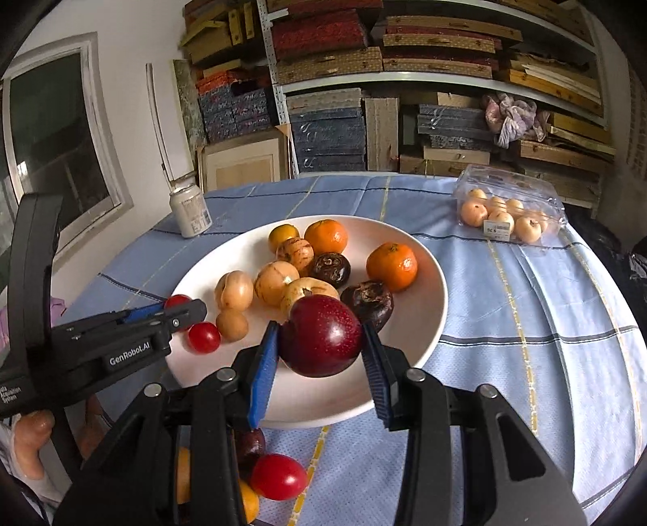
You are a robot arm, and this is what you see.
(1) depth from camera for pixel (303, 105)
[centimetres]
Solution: About 109.9 cm.
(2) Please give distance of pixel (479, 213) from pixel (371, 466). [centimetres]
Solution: My estimate is 32.8 cm.
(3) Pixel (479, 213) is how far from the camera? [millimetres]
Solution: It's about 292 mm away.
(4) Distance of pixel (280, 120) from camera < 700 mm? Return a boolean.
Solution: False
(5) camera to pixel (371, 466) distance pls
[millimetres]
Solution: 114 mm or so.
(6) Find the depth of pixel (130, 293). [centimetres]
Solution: Depth: 29.6 cm.
